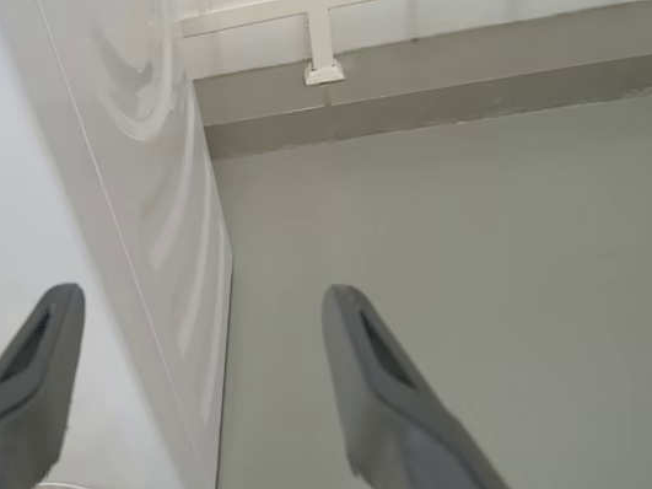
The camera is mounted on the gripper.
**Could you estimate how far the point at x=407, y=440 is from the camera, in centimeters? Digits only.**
7.9

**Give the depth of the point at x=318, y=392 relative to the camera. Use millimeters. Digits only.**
681

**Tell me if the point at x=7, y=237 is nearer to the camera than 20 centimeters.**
no

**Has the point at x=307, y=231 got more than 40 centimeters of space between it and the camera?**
yes

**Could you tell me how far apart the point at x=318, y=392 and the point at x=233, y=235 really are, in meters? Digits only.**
0.328

